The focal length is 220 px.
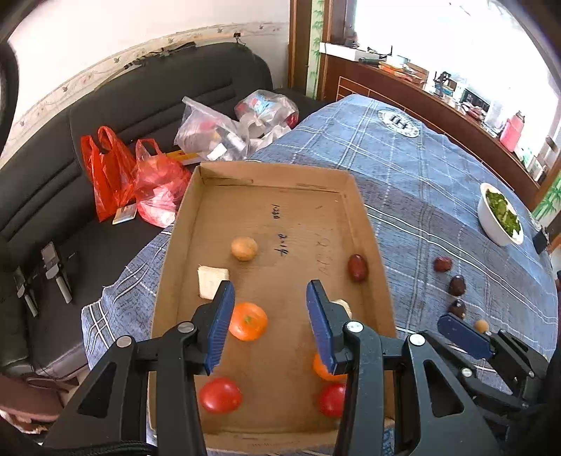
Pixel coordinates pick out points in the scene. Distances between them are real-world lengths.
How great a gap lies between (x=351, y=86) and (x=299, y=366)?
3.651 ft

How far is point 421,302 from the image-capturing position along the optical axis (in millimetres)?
202

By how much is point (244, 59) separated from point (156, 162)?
734 mm

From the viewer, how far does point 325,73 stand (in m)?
0.908

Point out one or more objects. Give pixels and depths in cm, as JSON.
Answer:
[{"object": "cardboard tray", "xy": [267, 182], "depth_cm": 28.7}]

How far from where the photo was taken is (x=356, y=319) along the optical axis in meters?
0.193

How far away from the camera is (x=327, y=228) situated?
257 mm

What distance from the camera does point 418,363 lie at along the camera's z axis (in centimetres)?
5.1

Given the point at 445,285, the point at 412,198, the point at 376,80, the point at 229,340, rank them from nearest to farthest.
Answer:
1. the point at 229,340
2. the point at 445,285
3. the point at 412,198
4. the point at 376,80

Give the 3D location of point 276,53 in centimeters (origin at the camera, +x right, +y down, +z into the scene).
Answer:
(4.6, -116.2, 107.2)

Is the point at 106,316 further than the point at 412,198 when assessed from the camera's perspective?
No

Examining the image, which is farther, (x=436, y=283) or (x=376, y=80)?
(x=376, y=80)

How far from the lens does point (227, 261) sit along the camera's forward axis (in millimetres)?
224

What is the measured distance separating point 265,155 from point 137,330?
30.5 cm

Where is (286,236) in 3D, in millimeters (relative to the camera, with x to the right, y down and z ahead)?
(19, 7, 246)

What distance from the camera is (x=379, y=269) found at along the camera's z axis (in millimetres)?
197

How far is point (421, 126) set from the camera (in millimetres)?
450

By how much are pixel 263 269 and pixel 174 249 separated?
9.4cm
